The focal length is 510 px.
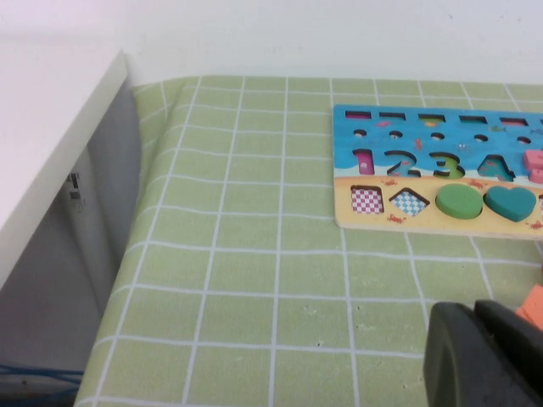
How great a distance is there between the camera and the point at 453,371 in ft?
0.310

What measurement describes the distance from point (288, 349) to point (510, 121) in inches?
14.09

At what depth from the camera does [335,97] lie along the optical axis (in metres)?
0.565

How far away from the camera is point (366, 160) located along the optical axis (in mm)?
467

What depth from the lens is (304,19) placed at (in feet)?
1.867

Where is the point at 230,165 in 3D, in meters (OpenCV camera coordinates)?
(-0.039, -0.038, 0.463)

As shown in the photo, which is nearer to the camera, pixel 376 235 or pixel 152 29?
pixel 376 235

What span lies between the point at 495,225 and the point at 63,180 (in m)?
0.358

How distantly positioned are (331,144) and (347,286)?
0.179 metres

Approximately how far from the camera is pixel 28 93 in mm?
508

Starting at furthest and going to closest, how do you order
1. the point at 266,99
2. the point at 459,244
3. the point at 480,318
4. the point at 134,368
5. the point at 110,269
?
1. the point at 110,269
2. the point at 266,99
3. the point at 459,244
4. the point at 134,368
5. the point at 480,318

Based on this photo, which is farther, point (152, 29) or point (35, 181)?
point (152, 29)

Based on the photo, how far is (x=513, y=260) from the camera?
376mm

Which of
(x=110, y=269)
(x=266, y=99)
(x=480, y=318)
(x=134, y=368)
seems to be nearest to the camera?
(x=480, y=318)

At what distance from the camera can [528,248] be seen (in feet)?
1.266

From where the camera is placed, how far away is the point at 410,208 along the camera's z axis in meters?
0.417

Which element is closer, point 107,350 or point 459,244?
point 107,350

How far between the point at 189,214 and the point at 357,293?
14.8 cm

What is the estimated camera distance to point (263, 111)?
0.540m

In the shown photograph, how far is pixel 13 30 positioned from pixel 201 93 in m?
0.232

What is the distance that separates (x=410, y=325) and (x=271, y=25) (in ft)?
1.246

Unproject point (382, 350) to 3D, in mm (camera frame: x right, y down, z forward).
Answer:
(66, 87, 316)

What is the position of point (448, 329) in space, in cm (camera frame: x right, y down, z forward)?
(3.4, 2.3, 10.0)
